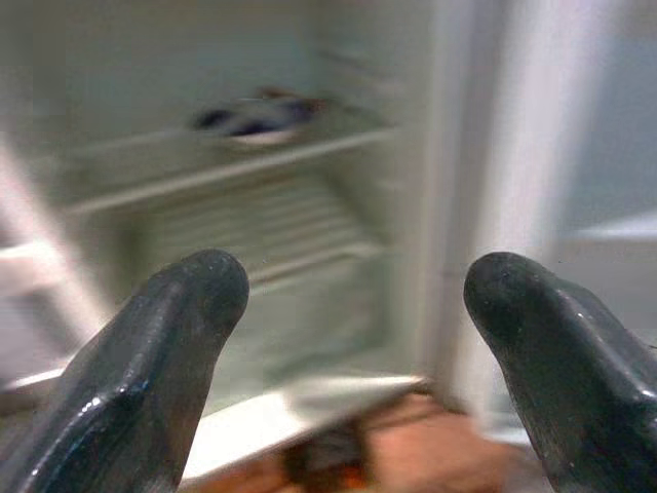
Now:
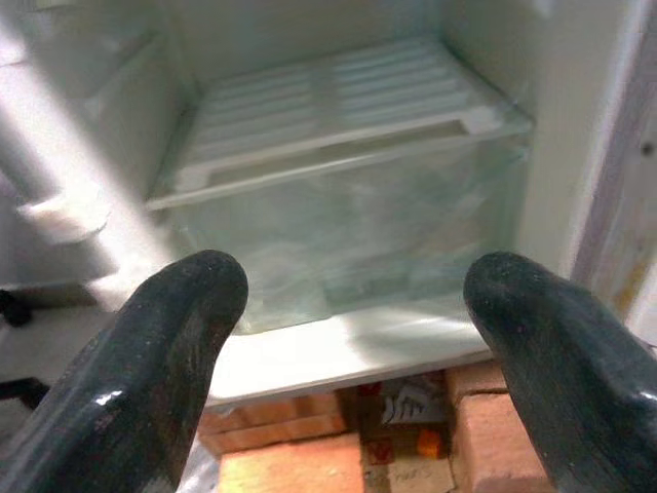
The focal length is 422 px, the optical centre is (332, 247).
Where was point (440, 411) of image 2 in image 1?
[355, 448]
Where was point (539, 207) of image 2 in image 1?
[401, 296]
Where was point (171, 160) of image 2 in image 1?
hidden
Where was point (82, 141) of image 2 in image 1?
[96, 299]
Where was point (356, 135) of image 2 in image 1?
[282, 265]
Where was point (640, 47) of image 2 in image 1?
[436, 224]
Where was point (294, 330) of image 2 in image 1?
[238, 406]
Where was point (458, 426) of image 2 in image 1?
[369, 456]
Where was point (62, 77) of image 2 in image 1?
[82, 258]
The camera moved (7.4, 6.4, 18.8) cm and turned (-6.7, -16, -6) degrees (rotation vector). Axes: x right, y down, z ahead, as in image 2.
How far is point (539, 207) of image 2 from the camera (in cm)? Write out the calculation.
Match in image 1: (401, 296)
Lens distortion: small
With the camera's turn undone = (401, 296) rotated by (6.7, 16, 6) degrees = (527, 262)
Parallax in y = 262 - 207 = 55 px
Pixels from centre = 262 - 247 = 15 px
Depth = (focal length * move down - pixels from centre * move ahead) / parallax = (422 * 6.4 - 15 * 18.8) / 55 = (2700.8 - 282) / 55 = 2418.8 / 55 = 44.0 cm
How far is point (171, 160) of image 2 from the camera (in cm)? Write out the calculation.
Match in image 1: hidden, so can't triangulate
Depth by eye ≈ 43.8 cm
